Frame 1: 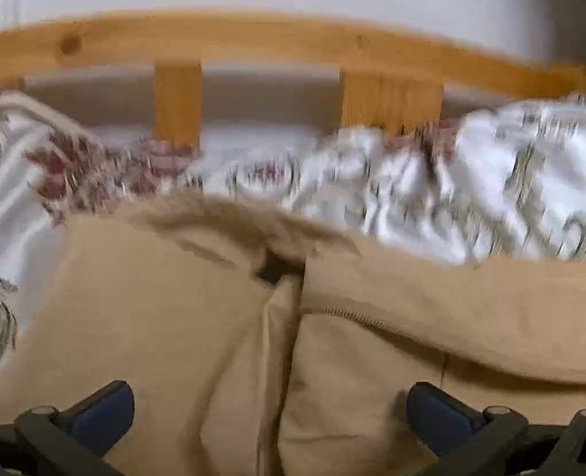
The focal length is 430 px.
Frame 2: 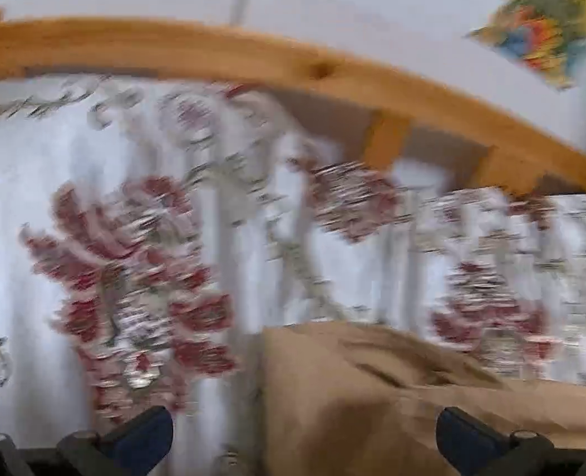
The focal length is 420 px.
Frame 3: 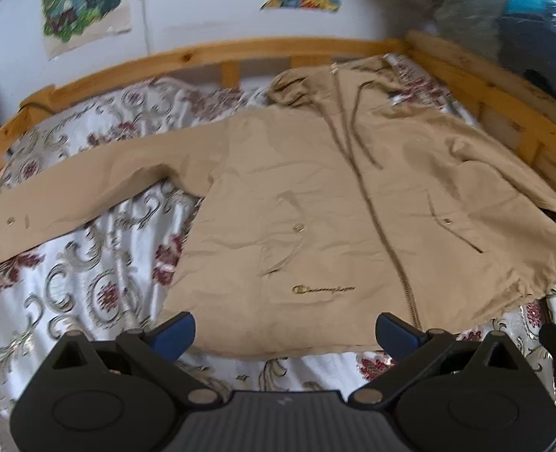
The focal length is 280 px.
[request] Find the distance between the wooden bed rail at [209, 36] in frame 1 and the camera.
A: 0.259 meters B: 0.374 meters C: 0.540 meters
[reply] B
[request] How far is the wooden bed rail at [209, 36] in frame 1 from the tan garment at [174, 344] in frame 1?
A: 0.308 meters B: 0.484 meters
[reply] A
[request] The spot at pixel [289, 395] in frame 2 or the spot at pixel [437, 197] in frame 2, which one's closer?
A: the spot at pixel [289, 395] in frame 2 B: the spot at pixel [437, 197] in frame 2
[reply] A
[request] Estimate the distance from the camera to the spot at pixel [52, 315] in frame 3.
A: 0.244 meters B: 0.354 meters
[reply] A
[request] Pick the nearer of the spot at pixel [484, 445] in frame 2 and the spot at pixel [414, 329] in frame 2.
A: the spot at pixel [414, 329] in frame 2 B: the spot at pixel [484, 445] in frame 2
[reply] B
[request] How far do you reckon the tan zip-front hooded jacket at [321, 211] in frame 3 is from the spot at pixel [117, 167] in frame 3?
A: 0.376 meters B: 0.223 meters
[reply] A
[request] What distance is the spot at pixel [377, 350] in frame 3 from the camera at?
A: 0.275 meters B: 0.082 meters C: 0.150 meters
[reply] A
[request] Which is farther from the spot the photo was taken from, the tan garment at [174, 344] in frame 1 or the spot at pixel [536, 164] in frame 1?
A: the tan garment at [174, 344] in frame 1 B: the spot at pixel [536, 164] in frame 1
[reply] B
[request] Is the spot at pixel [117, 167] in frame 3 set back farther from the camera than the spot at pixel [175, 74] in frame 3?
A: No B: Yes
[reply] A
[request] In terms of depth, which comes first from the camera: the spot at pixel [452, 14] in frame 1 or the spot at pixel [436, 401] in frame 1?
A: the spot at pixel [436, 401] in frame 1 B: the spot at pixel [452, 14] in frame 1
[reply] A
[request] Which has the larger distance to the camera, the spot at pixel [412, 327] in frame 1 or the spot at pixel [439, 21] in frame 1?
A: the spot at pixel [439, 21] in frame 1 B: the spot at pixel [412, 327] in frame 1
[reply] A
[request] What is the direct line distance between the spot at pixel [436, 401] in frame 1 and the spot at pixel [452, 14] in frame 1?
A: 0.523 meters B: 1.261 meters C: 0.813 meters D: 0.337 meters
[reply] A
